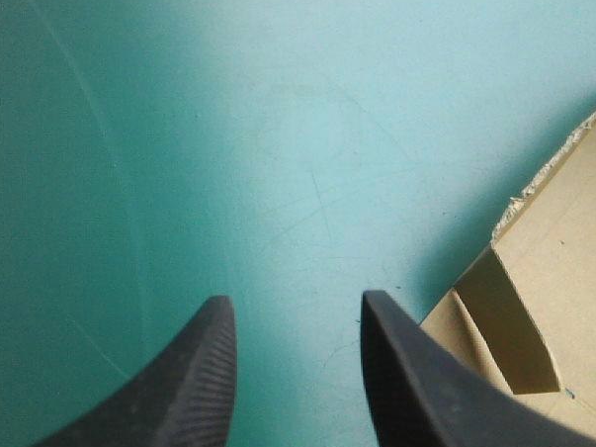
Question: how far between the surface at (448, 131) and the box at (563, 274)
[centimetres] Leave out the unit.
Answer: 14.9

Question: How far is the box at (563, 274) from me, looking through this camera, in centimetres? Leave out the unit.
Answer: 39.9

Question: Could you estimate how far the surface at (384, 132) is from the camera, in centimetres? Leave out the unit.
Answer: 42.6

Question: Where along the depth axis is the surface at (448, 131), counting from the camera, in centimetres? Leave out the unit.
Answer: 42.8

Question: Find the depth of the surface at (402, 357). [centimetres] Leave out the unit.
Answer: 8.7

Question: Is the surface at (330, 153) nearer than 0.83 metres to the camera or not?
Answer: Yes.

